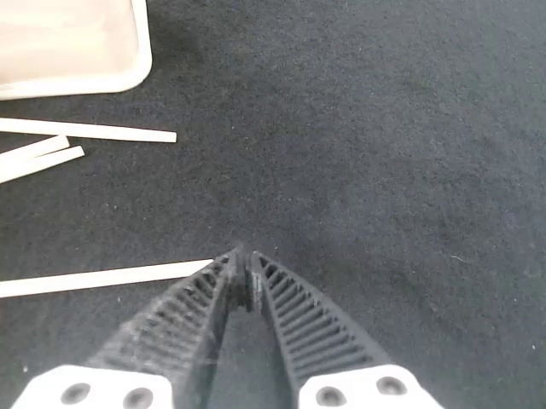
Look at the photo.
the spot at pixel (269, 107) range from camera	18.8 cm
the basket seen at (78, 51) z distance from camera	17.2 cm
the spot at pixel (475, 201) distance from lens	18.2 cm
